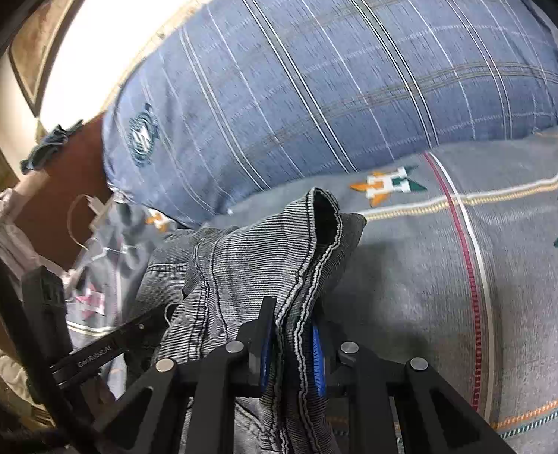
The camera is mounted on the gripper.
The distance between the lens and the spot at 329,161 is 36.6 cm.
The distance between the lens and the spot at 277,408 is 8.1 cm.
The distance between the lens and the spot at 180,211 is 53.4 cm.
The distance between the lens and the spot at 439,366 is 10.1 cm.
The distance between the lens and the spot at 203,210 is 51.0 cm.
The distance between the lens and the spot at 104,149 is 53.4 cm.
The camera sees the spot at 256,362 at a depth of 7.0 cm.
